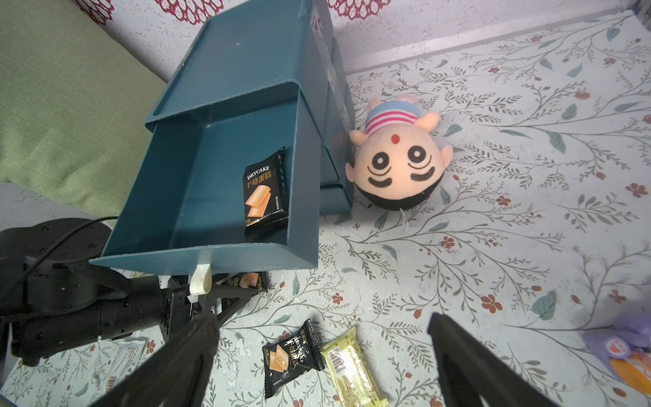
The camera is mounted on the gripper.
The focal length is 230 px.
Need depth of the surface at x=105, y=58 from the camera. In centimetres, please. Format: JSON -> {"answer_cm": 52.2}
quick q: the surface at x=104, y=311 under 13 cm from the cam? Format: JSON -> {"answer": false}
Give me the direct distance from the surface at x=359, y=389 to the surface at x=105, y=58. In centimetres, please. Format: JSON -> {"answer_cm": 78.5}
